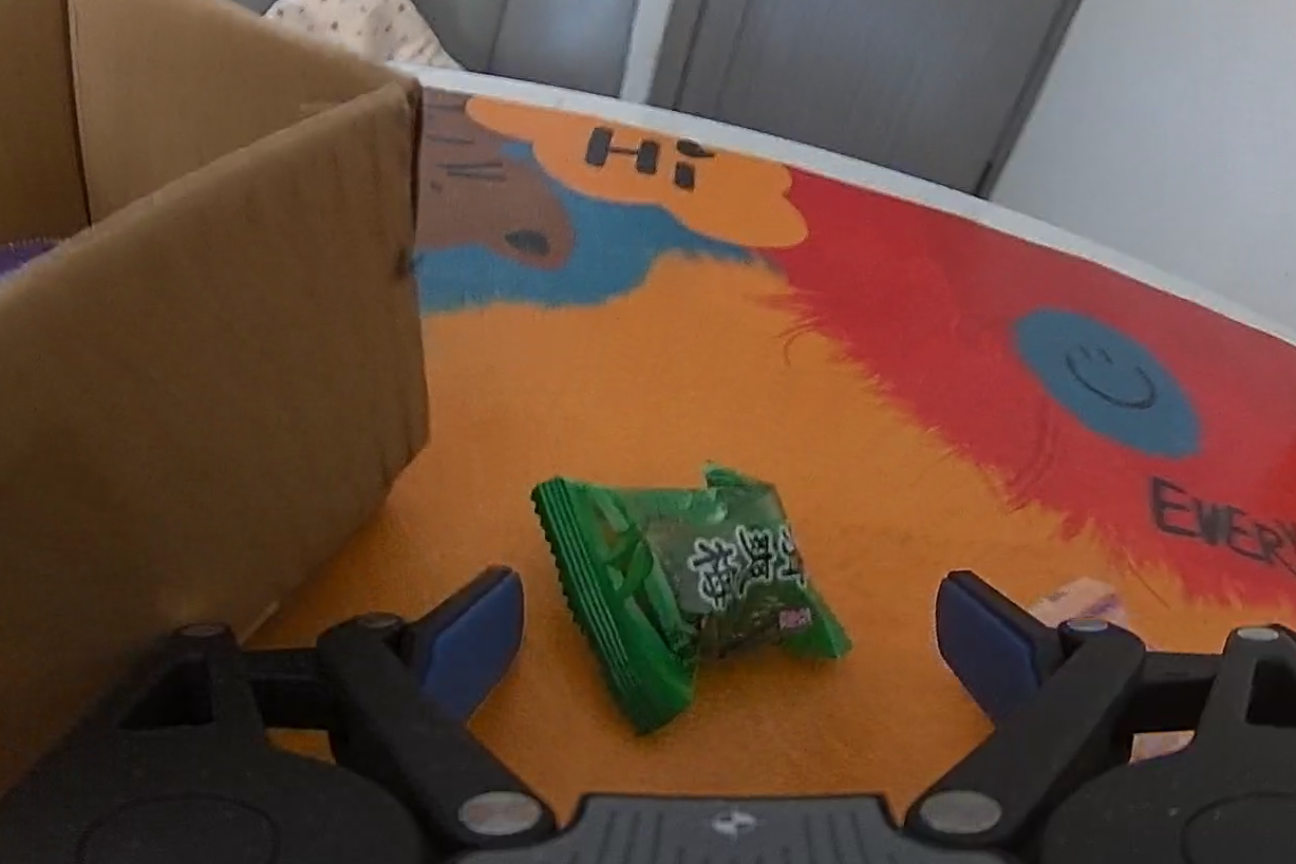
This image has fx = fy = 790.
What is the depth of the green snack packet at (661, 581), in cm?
15.5
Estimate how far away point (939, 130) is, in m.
1.79
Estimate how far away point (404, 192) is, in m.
0.11
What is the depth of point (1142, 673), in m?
0.09
